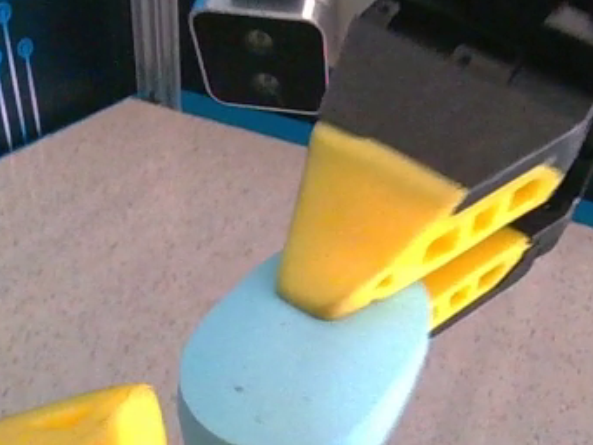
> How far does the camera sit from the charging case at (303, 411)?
118mm
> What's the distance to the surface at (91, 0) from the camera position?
746mm
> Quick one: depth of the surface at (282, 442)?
114mm
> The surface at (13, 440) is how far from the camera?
80mm
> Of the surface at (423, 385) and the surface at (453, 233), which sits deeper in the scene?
The surface at (423, 385)
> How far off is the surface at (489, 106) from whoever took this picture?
137mm
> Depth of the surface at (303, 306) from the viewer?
138mm
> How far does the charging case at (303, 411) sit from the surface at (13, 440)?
51mm
